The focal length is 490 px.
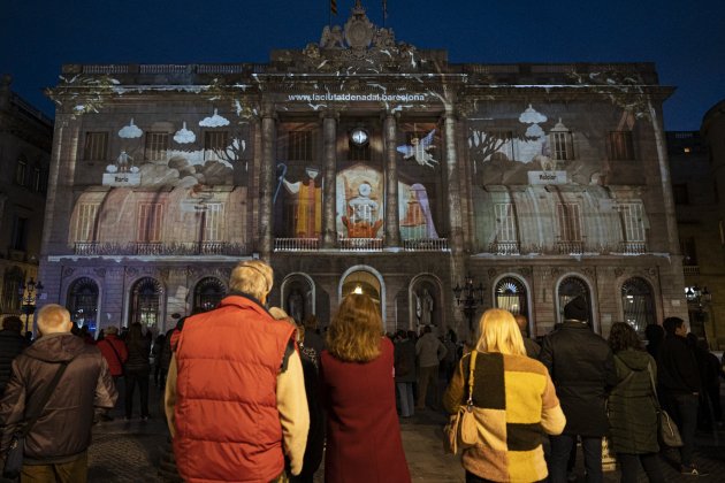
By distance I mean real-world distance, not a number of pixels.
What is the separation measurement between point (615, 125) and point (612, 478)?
26187mm

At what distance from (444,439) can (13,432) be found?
3.41 metres

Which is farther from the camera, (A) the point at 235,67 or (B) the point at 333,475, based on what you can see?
(A) the point at 235,67

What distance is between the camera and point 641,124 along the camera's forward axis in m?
28.0

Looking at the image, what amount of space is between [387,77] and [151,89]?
13367 millimetres

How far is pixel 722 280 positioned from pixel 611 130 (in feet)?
44.6

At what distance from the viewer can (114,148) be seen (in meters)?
27.3

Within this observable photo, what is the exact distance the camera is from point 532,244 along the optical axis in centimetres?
2677

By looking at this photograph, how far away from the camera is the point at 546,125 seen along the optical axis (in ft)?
91.6

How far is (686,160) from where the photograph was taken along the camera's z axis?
3412 cm

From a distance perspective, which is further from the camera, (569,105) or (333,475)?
(569,105)

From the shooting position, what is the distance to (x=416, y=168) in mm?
28141

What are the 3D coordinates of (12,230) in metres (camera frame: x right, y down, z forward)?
(-21.77, -0.68, 30.16)

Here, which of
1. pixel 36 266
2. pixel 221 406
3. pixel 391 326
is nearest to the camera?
pixel 221 406

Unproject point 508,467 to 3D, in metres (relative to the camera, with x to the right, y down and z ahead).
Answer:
(1.04, 1.61, 3.46)

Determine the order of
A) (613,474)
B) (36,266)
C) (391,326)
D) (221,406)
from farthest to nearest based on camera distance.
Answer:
(36,266) → (391,326) → (613,474) → (221,406)

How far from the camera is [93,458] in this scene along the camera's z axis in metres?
7.58

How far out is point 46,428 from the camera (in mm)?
3938

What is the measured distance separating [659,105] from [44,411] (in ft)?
107

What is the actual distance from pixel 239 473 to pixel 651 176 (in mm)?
30498

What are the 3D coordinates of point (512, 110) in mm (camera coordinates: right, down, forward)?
(8670, -7540, 28016)

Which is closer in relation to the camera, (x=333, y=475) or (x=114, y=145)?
(x=333, y=475)

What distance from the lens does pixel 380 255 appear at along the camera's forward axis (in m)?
25.4
